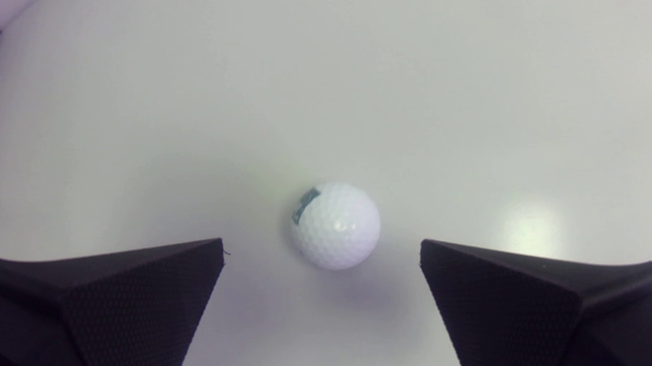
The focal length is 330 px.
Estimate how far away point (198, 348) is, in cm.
17.8
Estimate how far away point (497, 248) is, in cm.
15.9
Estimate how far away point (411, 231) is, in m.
0.172
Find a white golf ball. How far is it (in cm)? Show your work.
Pixel: (336, 215)
Edges: (298, 205), (374, 247)
Apparent span = √((374 - 298)² + (247 - 205)²) = 87 px
Physical span ≈ 4.1 cm
Depth = focal length · physical span / apparent span = 330 · 4.1 / 87 = 15.6 cm
